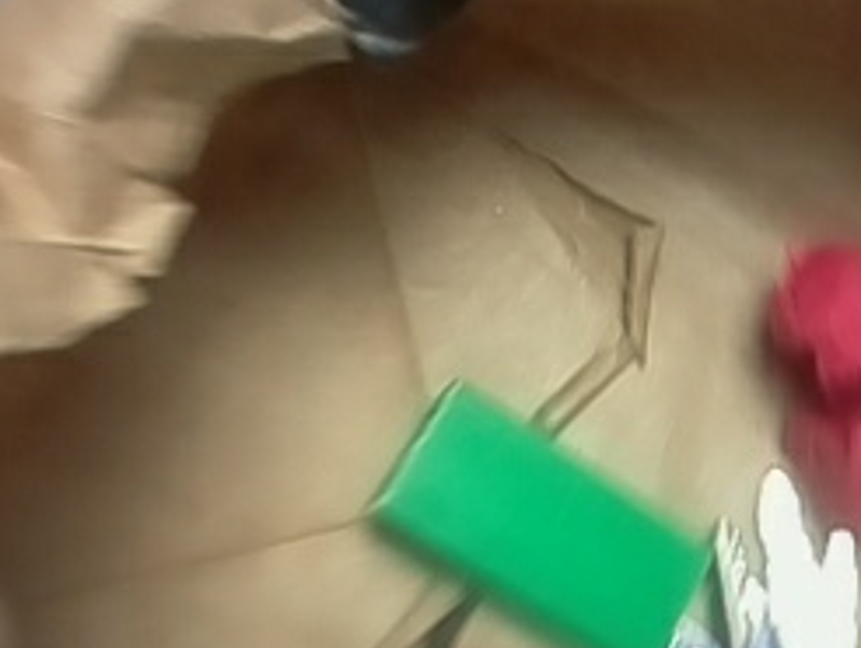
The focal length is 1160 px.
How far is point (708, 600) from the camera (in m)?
0.229
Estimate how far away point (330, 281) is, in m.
0.234
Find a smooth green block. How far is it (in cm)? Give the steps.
Position in the image: (505, 509)
Edge pixels: (411, 448), (678, 621)
Span in the image = √((678 − 411)² + (621 − 448)²) = 318 px
Actual span ≈ 6.1 cm
Depth = focal length × actual span ÷ span in the image = 1160 × 6.1 ÷ 318 = 22.3 cm
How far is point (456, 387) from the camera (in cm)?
22.3
